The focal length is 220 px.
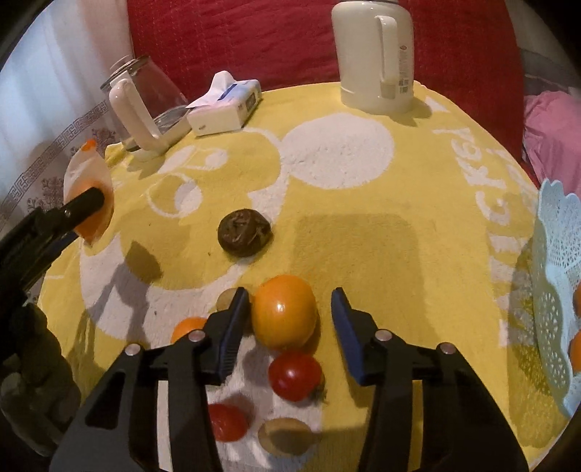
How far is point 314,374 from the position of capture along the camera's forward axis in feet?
0.32

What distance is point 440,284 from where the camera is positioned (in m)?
0.13

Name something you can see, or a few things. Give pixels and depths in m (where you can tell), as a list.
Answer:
- dark brown round fruit (244, 230): 0.163 m
- pale blue lace-pattern basket (556, 291)
- large orange fruit (285, 312): 0.108 m
- red tomato (295, 376): 0.096 m

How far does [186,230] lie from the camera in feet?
0.67

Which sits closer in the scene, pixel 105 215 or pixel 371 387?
pixel 371 387

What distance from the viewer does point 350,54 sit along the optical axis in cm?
22.7

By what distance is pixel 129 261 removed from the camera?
0.20 metres

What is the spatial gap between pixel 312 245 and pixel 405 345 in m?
0.11

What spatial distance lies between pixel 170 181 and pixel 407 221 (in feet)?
0.91

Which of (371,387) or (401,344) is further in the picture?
(371,387)

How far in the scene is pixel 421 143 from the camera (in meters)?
0.21

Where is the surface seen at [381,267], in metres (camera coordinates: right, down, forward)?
(0.065, 0.020, 0.145)

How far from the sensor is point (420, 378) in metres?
0.06

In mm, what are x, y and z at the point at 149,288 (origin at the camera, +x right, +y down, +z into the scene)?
(-127, 46, 173)

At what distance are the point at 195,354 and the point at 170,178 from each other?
0.869ft

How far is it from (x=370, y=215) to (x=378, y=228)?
0.01 m

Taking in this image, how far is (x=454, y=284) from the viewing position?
0.12 m

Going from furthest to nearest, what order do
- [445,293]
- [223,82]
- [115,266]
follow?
[223,82]
[115,266]
[445,293]
